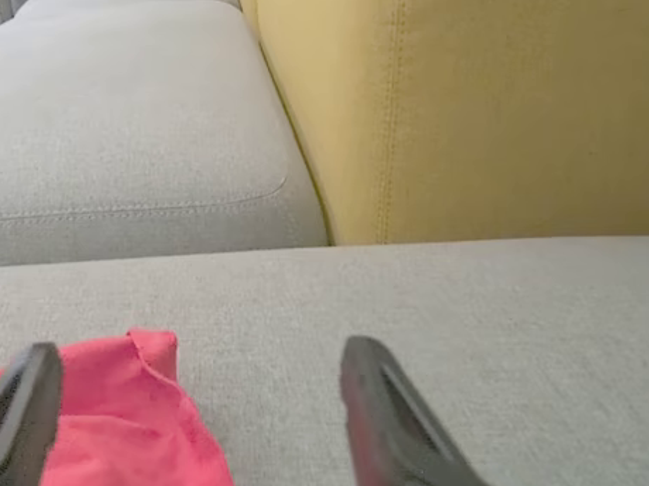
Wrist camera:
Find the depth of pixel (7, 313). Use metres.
It's roughly 0.359 metres from the lens.
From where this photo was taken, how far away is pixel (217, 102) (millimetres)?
The camera is 808 millimetres from pixel (217, 102).
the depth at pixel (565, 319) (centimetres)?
Its depth is about 37.0 centimetres.
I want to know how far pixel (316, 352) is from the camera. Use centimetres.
It's 32.7 centimetres away.
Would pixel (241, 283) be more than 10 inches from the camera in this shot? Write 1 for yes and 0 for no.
1
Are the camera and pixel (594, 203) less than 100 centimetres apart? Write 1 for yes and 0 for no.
1
